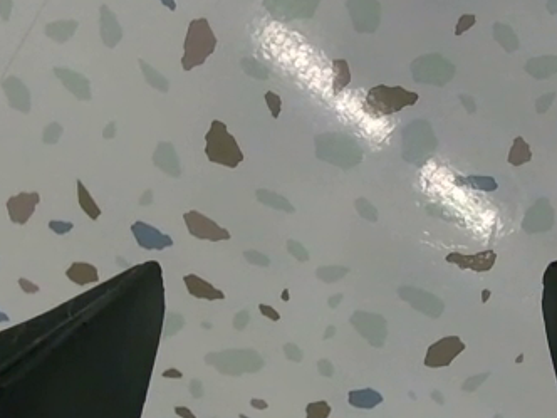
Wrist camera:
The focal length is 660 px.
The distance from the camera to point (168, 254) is 29.7 centimetres.
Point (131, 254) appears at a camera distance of 30.2 centimetres.
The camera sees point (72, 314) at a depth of 11.4 centimetres.
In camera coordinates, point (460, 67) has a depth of 22.9 centimetres.
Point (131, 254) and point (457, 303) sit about 14.4 centimetres from each other.
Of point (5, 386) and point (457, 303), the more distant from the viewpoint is point (457, 303).
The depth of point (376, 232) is 26.6 centimetres.
